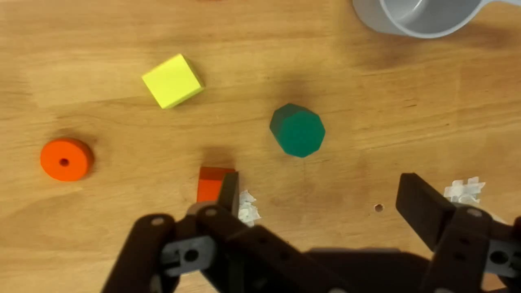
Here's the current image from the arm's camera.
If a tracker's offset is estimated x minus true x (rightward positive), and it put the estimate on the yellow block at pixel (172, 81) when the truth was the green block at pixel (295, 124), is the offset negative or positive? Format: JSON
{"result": "negative"}
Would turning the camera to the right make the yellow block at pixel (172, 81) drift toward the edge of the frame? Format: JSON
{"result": "yes"}
